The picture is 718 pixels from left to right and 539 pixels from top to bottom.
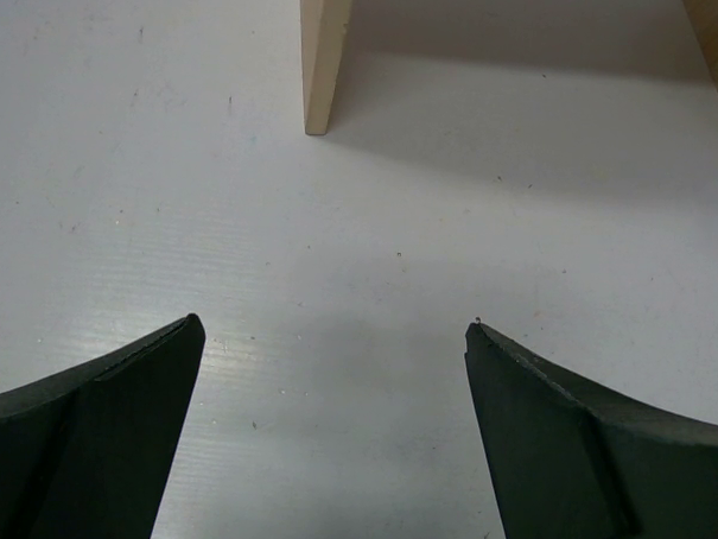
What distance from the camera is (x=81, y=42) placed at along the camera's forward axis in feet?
1.064

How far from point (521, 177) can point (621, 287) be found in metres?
0.109

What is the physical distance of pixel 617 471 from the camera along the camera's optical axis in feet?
0.214

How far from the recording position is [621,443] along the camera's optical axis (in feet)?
0.212

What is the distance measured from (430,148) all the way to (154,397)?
284 mm

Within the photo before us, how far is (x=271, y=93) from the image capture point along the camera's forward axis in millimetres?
339

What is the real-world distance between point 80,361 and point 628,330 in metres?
0.356

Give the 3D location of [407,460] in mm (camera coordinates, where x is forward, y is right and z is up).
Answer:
(273, 29, -113)

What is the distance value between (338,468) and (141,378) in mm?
185

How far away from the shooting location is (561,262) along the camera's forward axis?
337 mm

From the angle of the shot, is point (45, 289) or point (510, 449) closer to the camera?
point (510, 449)

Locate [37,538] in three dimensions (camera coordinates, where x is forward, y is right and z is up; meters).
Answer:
(0.074, -0.053, -0.044)

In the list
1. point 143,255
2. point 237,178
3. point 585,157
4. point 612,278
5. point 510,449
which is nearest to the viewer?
point 510,449

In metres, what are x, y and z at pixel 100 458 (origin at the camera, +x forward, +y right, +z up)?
(0.090, -0.051, -0.038)

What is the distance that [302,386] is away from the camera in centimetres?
27.5

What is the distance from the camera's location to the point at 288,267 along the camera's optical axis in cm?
29.8

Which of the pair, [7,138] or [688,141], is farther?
[688,141]

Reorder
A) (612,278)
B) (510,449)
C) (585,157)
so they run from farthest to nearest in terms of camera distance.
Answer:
(585,157) → (612,278) → (510,449)

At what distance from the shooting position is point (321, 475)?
26.1 centimetres

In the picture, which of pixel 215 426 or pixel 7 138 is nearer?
pixel 215 426

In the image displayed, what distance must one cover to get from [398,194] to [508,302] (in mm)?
107

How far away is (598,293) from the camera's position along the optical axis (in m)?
0.335

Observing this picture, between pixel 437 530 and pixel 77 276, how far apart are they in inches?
10.17
